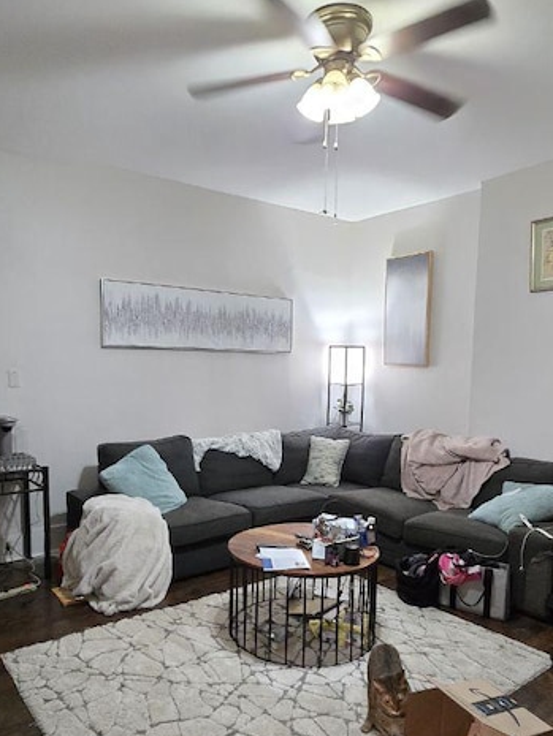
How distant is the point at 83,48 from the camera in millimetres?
2430

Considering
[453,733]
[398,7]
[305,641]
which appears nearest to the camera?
[453,733]

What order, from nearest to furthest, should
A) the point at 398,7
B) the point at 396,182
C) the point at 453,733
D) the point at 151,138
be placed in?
1. the point at 453,733
2. the point at 398,7
3. the point at 151,138
4. the point at 396,182

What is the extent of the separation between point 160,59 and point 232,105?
1.71 feet

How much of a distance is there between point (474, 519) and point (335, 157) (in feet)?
8.16

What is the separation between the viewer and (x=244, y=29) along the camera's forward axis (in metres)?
2.29

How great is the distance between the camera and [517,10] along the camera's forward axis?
2177 millimetres

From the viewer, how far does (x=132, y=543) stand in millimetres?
2992

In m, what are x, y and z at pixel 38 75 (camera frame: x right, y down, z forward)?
(-1.12, -1.35, 2.66)

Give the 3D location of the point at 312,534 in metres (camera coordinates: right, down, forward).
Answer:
(0.19, 0.92, 2.92)

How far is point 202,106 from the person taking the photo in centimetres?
299

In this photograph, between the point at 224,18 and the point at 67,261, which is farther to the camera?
the point at 67,261

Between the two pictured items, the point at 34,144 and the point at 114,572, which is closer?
the point at 114,572

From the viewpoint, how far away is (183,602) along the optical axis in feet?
9.92

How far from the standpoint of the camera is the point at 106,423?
13.0ft

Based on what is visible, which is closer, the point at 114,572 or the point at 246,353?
the point at 114,572

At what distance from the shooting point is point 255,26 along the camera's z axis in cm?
227

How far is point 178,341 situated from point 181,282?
1.51 feet

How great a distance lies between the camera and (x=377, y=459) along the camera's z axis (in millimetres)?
4454

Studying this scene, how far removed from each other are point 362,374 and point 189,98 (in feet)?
9.93

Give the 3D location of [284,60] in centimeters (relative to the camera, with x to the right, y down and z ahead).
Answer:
(3, -133, 253)

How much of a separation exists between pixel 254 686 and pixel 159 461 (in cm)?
179

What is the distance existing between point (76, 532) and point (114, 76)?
2.41 meters
